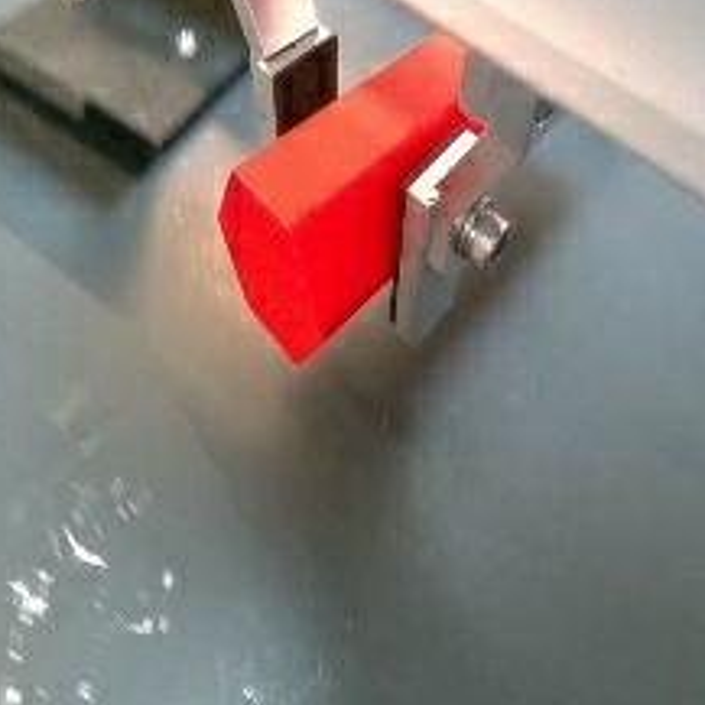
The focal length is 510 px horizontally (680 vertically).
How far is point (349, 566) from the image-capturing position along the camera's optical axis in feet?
0.47

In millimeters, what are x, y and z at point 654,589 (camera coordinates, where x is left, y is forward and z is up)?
(-84, 143, -50)

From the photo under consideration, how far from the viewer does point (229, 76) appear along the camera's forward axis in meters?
0.24

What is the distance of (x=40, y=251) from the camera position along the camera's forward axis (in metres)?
0.19

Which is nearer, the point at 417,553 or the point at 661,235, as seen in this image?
the point at 417,553

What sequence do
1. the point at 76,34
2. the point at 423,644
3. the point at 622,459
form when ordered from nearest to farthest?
the point at 423,644, the point at 622,459, the point at 76,34

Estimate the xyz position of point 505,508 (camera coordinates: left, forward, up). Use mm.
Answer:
(-45, 152, -35)

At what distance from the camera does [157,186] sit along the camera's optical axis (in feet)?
0.68

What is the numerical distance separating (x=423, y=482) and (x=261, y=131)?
142mm

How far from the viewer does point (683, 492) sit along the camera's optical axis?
0.516 ft

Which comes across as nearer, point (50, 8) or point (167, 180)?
point (167, 180)

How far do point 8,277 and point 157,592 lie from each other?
11.2 centimetres

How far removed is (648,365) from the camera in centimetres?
17.9

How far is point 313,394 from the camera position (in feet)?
0.55

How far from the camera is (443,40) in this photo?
15.2 cm

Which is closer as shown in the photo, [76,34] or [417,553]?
[417,553]

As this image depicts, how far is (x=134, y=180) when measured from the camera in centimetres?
20.9

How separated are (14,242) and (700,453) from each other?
0.25 metres

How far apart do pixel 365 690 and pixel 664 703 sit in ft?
0.25

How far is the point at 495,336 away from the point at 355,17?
17.1cm

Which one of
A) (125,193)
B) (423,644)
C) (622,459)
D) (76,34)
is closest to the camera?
(423,644)

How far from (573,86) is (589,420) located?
11.8cm

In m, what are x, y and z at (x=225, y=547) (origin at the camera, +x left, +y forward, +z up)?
(0.036, 0.142, -0.041)
